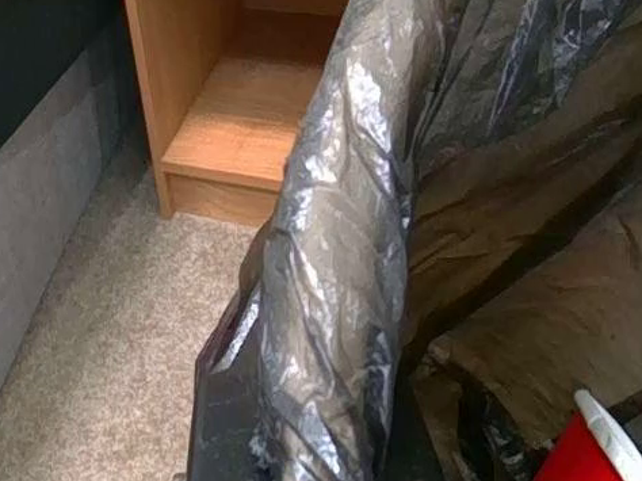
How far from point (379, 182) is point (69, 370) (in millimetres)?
630

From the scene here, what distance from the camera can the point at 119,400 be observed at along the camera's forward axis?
0.650 m

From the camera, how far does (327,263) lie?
4.34 inches

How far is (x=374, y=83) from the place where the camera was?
118mm

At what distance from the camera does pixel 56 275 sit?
2.464 feet

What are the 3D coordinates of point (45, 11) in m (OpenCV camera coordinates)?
(-0.263, -0.164, 0.618)

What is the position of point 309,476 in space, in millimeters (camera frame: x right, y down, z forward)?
(-2, 27, 100)

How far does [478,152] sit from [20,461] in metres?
0.564

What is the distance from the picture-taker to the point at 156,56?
74.1cm

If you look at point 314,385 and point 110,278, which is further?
point 110,278

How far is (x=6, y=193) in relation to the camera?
0.623 m

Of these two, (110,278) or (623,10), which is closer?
(623,10)

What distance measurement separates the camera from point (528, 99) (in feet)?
0.559

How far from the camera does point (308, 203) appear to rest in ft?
0.373

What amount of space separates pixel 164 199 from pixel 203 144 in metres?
0.070

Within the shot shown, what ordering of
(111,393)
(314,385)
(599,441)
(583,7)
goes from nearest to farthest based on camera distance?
(314,385), (583,7), (599,441), (111,393)

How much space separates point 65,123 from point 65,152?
2.5 centimetres

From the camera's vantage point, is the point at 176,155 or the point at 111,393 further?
the point at 176,155

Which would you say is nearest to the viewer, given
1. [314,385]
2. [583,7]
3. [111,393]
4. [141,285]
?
[314,385]

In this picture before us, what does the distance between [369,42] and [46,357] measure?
2.120 feet

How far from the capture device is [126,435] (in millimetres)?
626

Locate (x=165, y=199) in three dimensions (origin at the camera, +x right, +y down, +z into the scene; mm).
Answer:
(-191, -37, 804)
